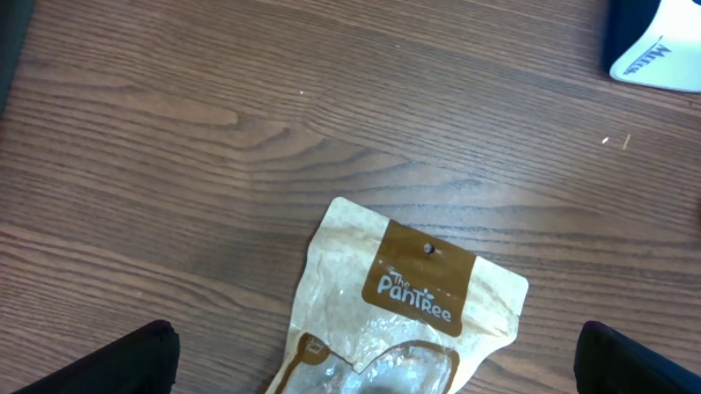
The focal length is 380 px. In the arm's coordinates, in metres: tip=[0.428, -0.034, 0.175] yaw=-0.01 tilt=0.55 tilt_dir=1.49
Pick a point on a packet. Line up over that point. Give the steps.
Packet: at (408, 306)
Going straight down, the gripper lands at: (359, 278)
Offset right in the picture ≈ 0.035 m
Offset up in the picture ≈ -0.019 m
Picture right, in the arm's axes = (cos(yaw), sin(yaw)) = (cos(-0.01), sin(-0.01)) = (1.000, -0.010)
Picture up, in the arm's axes = (-sin(yaw), cos(yaw)) = (0.010, 1.000)
Move = offset right · picture right + offset up · picture up = 0.035 · (1.000, -0.010) + (-0.019) · (0.010, 1.000) = (0.035, -0.019) m
New position = tip + move = (0.428, -0.034) + (0.035, -0.019) = (0.463, -0.053) m
Length of the move = √(0.035² + (-0.019)²) = 0.040 m
Already lined up (within 0.02 m)? 0.040 ≥ 0.02, so no
